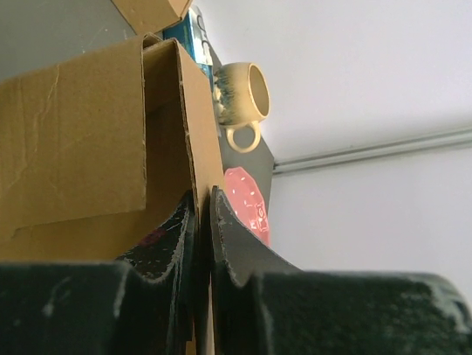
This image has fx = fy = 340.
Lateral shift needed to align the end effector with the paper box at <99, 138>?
Left by 3.5 cm
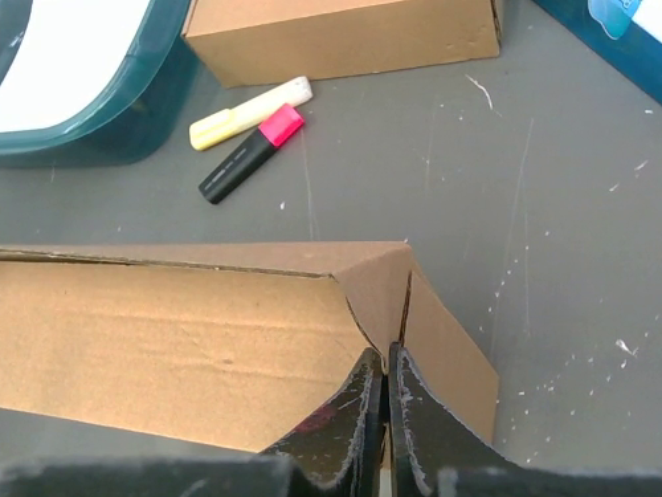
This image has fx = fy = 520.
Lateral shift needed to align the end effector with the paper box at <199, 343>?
Left by 6.5 cm
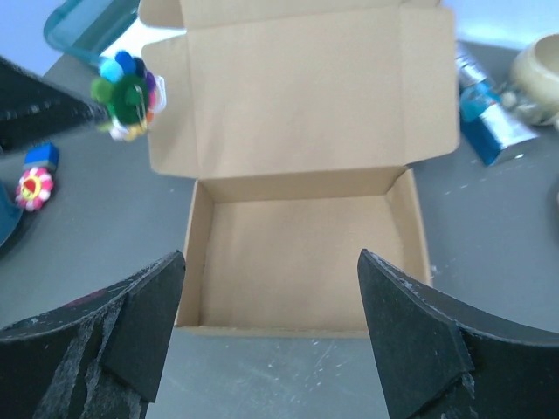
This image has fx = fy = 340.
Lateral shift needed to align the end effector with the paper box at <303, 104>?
Right by 3.3 cm
